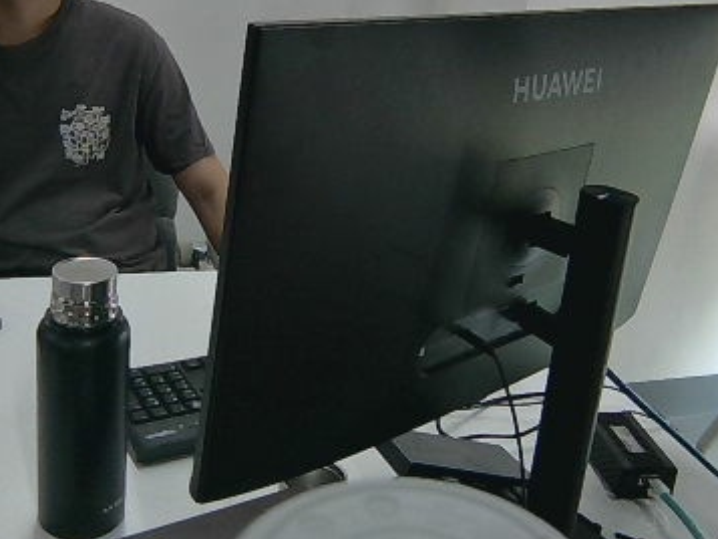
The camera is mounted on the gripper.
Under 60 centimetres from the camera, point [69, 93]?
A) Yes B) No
B) No
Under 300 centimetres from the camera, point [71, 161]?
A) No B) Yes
B) Yes
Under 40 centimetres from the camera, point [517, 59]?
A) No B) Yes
A) No
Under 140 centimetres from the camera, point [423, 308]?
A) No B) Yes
B) Yes
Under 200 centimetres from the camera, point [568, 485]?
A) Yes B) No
A) Yes
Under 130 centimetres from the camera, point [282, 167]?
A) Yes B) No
A) Yes
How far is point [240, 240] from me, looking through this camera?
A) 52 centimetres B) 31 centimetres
A) 52 centimetres
